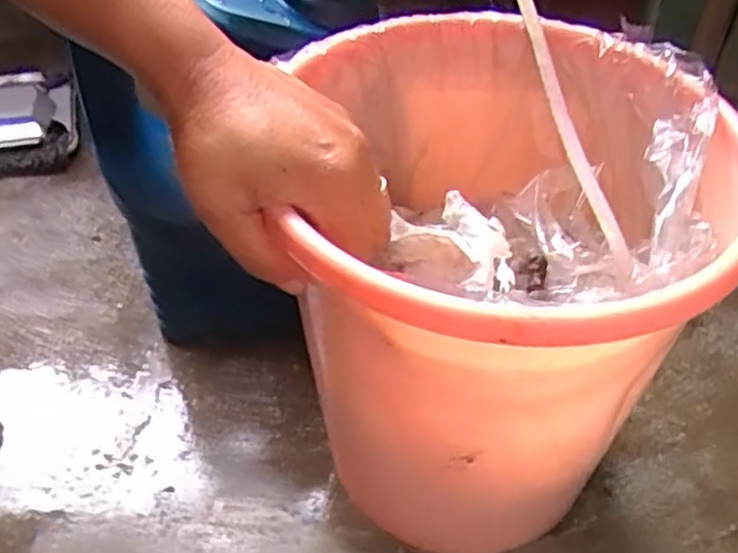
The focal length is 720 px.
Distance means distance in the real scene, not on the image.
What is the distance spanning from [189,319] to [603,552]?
344 mm

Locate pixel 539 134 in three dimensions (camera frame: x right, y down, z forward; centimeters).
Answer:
(10.7, -8.9, 45.0)

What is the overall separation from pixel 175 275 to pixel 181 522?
0.171m

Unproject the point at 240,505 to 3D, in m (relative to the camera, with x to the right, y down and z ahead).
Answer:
(-0.088, 0.158, 0.497)

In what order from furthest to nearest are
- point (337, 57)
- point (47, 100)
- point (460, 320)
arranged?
point (47, 100) → point (337, 57) → point (460, 320)

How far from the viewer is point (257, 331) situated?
0.543 meters

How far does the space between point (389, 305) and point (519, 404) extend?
0.286 feet

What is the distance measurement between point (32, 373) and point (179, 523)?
0.180 m

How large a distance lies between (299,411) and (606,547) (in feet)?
0.787

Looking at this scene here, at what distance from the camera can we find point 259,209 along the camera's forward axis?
0.309 metres

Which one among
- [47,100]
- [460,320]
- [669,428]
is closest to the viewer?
[460,320]

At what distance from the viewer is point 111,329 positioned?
0.601 m

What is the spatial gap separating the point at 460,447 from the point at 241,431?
232 millimetres

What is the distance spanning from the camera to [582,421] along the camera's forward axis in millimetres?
340

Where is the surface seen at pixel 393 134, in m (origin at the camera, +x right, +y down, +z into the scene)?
(0.016, -0.089, 0.457)

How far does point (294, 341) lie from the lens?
53.6 centimetres

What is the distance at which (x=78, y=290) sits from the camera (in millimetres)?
632

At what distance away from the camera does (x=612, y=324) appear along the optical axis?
0.262 m

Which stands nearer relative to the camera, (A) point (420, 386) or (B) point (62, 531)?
(A) point (420, 386)

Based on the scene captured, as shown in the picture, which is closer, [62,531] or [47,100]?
[62,531]

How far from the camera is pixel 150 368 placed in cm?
57.7

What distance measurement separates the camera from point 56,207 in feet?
2.295

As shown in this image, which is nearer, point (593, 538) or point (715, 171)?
point (715, 171)
